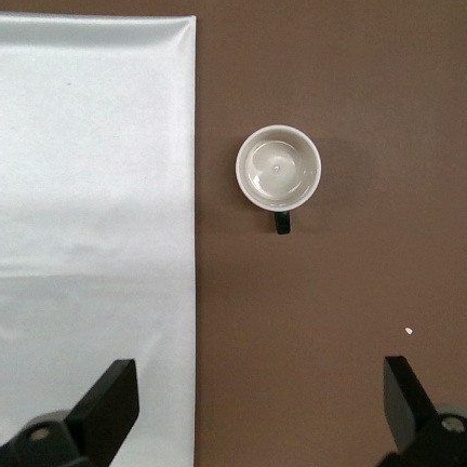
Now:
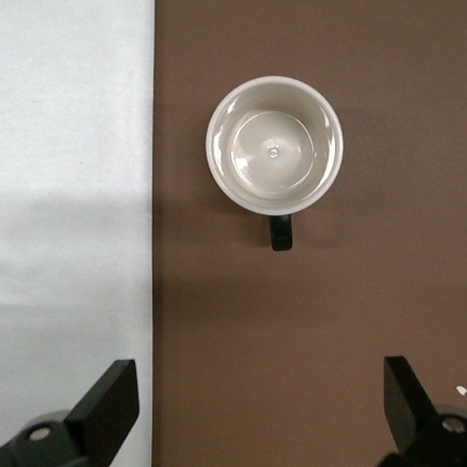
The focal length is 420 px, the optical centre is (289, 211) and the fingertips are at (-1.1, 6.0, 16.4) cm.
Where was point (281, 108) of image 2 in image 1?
[281, 140]
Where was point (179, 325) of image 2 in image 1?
[214, 291]
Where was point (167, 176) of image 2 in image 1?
[204, 186]
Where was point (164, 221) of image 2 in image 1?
[203, 216]
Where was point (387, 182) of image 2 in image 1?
[354, 187]
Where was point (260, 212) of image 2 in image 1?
[269, 209]
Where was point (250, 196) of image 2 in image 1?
[262, 198]
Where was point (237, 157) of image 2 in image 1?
[252, 173]
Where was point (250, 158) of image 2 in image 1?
[260, 173]
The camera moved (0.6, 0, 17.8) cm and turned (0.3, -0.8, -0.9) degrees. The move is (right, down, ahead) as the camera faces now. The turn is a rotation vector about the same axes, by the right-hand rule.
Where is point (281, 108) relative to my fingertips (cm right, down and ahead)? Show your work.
In image 1: (281, 140)
Lens distortion: small
Without the rotation = (281, 140) rotated by (-0.3, 0.8, 0.9) degrees = (288, 142)
Shift in y = 142 - 108 = 34 px
Pixels from centre = 142 - 211 = -69 px
Depth = (focal length * move down - pixels from centre * move ahead) / shift = (420 * 0 - (-69) * 17.8) / 34 = (0 - (-1228.2)) / 34 = 1228.2 / 34 = 36.1 cm
Right of the camera = (x - centre x) * depth / focal length = (281 - 289) * 36.1 / 420 = -0.7 cm
Down from the camera = (y - centre y) * depth / focal length = (108 - 211) * 36.1 / 420 = -8.9 cm
From the fingertips = (right, down, depth) - fingertips = (-0.7, -8.9, 36.1) - (-1.1, 6.0, 16.4) = (0.4, -14.9, 19.7) cm
If I closed now, would that point be between the fingertips? no
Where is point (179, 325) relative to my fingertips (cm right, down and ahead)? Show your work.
In image 1: (214, 291)
Lens distortion: small
Without the rotation = (214, 291) rotated by (-0.3, 0.8, 0.9) degrees = (219, 292)
Shift in x = 219 - 179 = 40 px
Pixels from centre = 219 - 289 = -70 px
Depth = (focal length * move right - pixels from centre * move ahead) / shift = (420 * 0.6 - (-70) * 17.8) / 40 = (252 - (-1246)) / 40 = 1498 / 40 = 37.5 cm
Right of the camera = (x - centre x) * depth / focal length = (179 - 289) * 37.5 / 420 = -9.8 cm
Down from the camera = (y - centre y) * depth / focal length = (325 - 211) * 37.5 / 420 = 10.2 cm
From the fingertips = (right, down, depth) - fingertips = (-9.8, 10.2, 37.5) - (-1.1, 6.0, 16.4) = (-8.7, 4.2, 21.1) cm
If I closed now, would that point be between the fingertips? no
